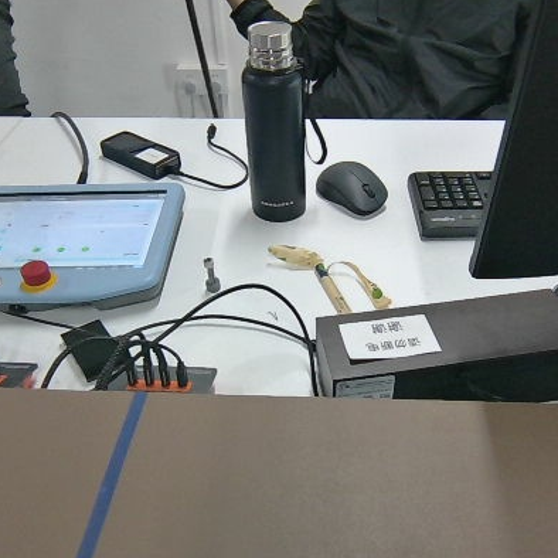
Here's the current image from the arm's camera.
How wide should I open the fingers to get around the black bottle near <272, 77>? 6.6 centimeters
